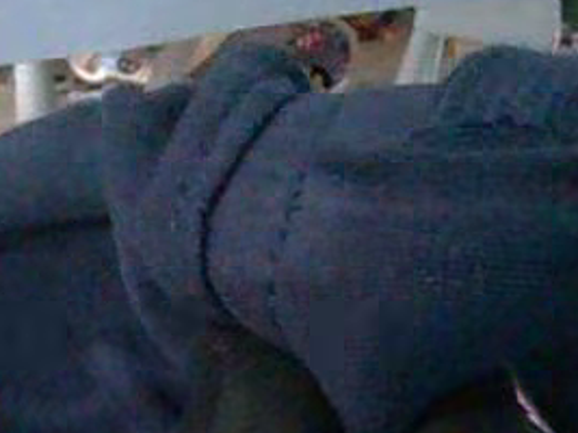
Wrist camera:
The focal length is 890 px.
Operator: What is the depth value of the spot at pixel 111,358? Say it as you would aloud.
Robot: eleven centimetres
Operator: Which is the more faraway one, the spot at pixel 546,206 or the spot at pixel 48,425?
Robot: the spot at pixel 48,425
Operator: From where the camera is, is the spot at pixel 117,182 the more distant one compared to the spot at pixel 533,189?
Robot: yes
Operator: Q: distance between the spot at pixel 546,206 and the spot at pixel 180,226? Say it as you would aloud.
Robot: three centimetres
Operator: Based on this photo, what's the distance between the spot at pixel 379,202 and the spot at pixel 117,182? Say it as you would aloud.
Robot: three centimetres
